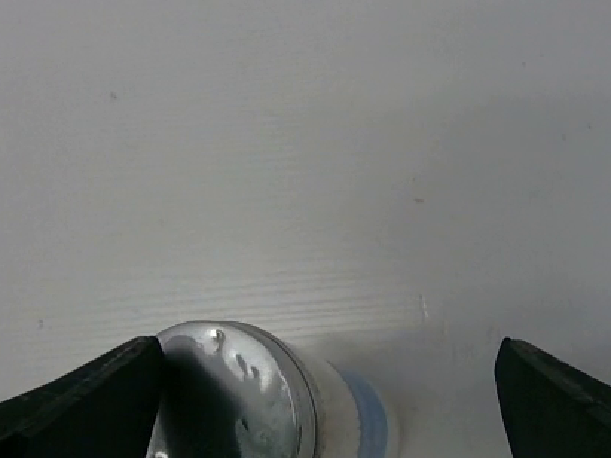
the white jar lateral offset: left by 2.0cm
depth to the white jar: 14.4cm
